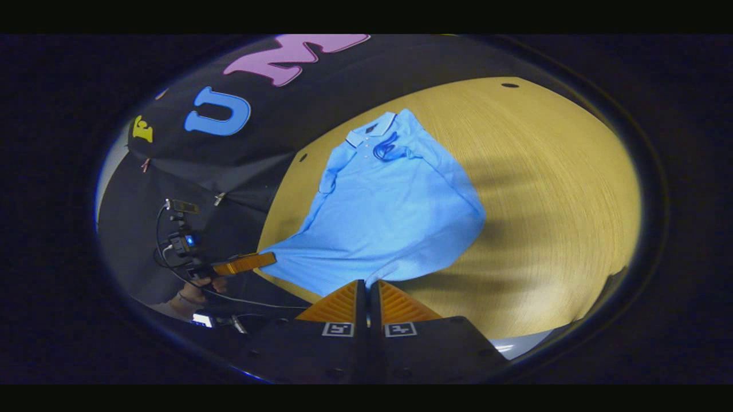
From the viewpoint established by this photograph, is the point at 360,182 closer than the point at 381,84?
Yes

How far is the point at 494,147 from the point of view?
0.217m

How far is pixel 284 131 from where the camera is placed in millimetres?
650

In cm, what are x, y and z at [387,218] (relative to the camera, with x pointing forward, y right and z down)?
(28.5, 3.2, 1.4)

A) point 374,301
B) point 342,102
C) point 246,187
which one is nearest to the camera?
point 374,301

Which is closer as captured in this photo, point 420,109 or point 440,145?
point 440,145

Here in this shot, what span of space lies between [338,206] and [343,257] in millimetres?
139

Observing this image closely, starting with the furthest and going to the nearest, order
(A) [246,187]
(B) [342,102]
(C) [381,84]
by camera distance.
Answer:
(A) [246,187] > (B) [342,102] > (C) [381,84]

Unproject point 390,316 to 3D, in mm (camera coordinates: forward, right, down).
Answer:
(87, 13, 68)

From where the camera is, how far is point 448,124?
0.301m

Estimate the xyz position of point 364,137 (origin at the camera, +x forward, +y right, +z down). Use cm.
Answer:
(47.3, -0.9, -23.2)

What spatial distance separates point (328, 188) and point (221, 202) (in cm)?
70.5

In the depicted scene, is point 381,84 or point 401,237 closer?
point 401,237

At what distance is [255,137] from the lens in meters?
0.623

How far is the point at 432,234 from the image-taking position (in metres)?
0.222

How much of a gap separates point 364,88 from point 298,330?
691 mm

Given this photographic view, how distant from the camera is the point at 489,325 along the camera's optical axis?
121 millimetres

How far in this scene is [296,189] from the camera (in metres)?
0.609

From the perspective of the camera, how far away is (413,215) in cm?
25.7

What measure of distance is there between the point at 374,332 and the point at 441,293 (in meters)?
0.143

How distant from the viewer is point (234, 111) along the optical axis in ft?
1.432

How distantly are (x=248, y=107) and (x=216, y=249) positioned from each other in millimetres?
930

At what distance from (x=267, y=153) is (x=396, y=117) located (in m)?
0.666
